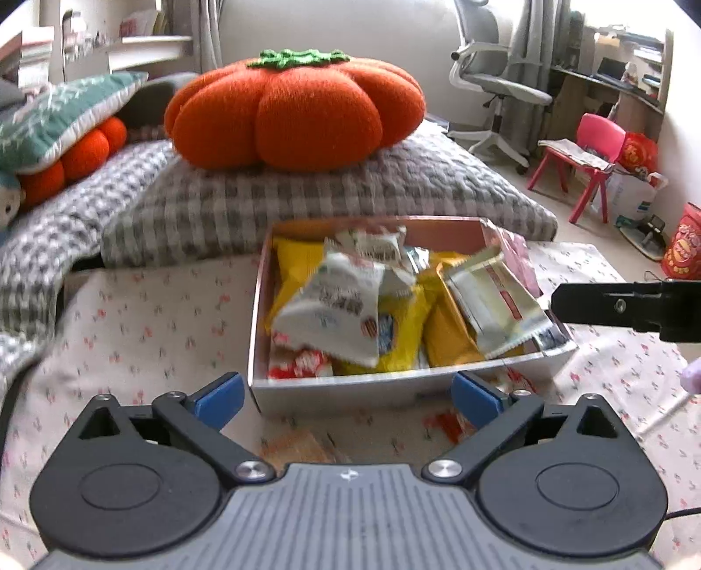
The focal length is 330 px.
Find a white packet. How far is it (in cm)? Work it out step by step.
Position in the image: (332, 315)
Edges: (322, 351), (346, 254)
Span in the image = sqrt((346 - 322)^2 + (351 - 254)^2) = 100 px
True span ≈ 7.0 cm
Distance from the camera = focal length * true span / span in the image = 330 * 7.0 / 100 = 23.1 cm
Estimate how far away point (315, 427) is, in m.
0.22
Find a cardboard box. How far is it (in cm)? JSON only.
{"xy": [305, 397], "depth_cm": 20.1}
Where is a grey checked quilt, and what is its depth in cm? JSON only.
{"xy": [196, 214], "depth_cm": 33.1}
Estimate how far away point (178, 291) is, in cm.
31.7
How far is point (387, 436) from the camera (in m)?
0.21
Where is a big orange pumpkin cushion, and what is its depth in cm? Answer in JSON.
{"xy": [302, 112], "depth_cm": 29.1}
